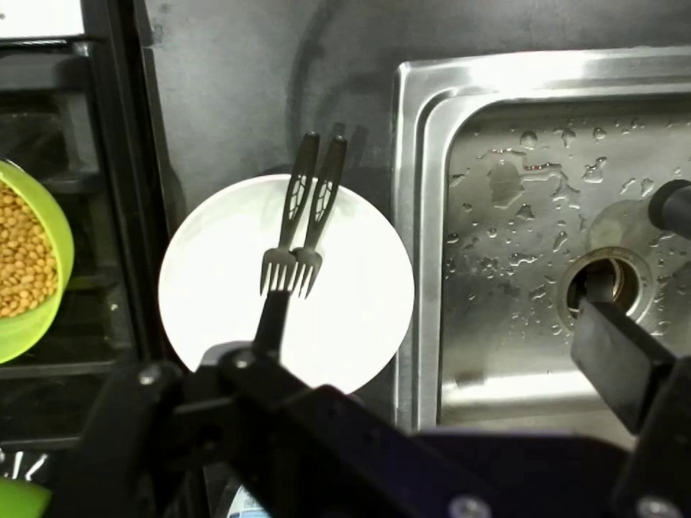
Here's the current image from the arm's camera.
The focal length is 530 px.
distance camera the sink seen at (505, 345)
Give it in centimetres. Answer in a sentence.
Its depth is about 62.0 centimetres.
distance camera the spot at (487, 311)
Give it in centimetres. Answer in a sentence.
Its depth is about 60.2 centimetres.
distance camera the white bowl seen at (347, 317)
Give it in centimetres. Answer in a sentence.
Its depth is about 40.9 centimetres.
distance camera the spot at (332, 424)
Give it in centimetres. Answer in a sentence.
Its depth is about 8.7 centimetres.
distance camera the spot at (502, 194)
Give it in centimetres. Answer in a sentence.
Its depth is about 55.9 centimetres.
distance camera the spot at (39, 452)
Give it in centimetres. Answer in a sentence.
Its depth is about 36.3 centimetres.
